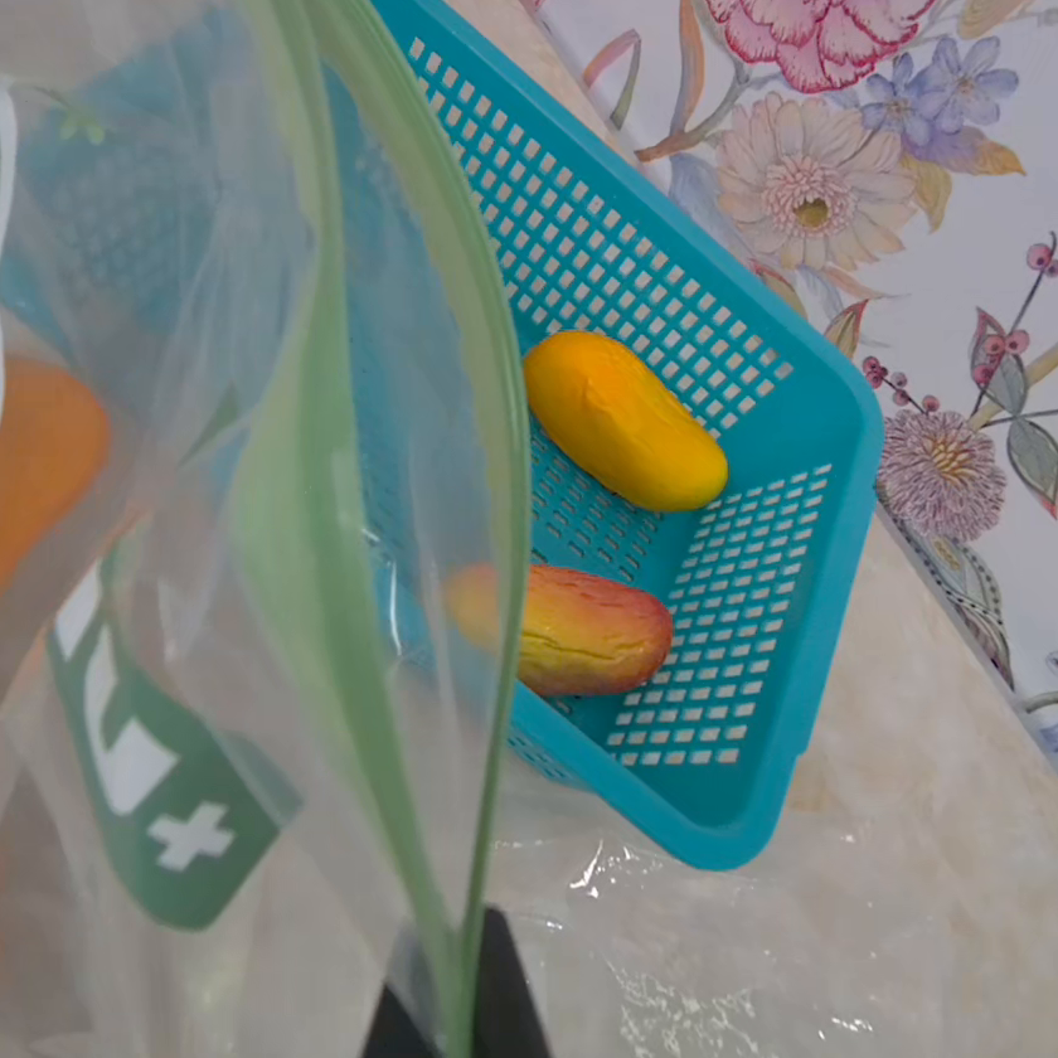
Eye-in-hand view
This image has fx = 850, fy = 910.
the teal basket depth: 35 cm.
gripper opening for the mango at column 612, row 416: 6 cm.
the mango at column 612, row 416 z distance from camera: 43 cm.
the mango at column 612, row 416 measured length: 11 cm.
